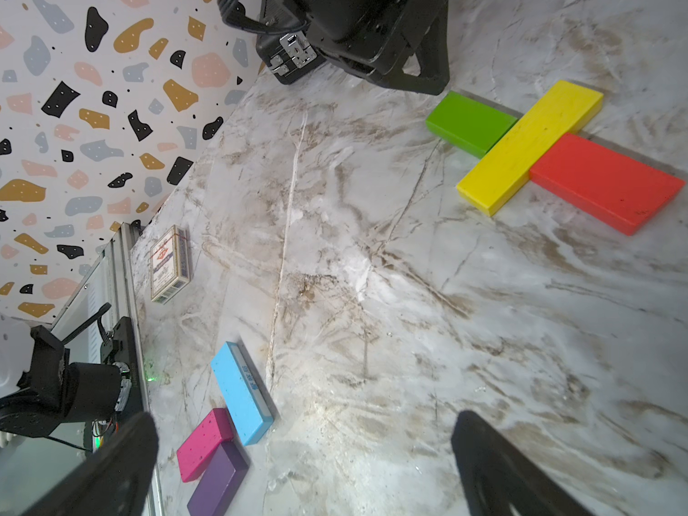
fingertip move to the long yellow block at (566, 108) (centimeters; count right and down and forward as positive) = [16.3, -7.8, 15.1]
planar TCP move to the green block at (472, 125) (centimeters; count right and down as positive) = [12.1, -6.6]
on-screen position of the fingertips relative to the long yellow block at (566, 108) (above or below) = below
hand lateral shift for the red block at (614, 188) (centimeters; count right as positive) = 16.7
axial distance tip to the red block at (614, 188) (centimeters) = 10.3
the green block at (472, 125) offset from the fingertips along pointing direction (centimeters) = 18.2
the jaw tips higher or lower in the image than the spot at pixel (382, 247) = lower
